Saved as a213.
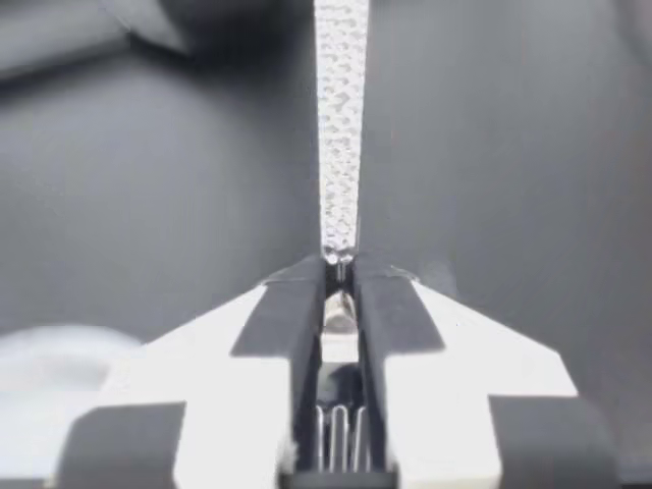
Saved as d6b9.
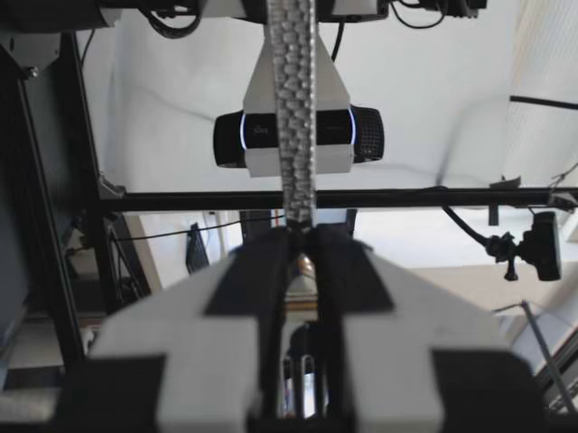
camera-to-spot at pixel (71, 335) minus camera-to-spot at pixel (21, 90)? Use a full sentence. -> Subtracting the depth of the spot at pixel (21, 90) from that of the spot at pixel (71, 335) gives 137 mm.
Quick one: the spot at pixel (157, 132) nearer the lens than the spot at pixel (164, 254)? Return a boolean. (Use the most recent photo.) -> True
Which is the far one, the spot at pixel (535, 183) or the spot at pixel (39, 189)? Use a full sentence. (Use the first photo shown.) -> Checking the spot at pixel (535, 183) against the spot at pixel (39, 189), the farther from the camera turns out to be the spot at pixel (39, 189).
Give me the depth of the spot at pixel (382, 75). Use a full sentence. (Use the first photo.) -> Looking through the camera, the spot at pixel (382, 75) is about 514 mm away.
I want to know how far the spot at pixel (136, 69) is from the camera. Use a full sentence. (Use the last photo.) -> As far as I can tell, the spot at pixel (136, 69) is 786 mm from the camera.
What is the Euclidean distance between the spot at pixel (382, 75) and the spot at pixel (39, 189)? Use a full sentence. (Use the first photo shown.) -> From the spot at pixel (382, 75) to the spot at pixel (39, 189) it is 291 mm.
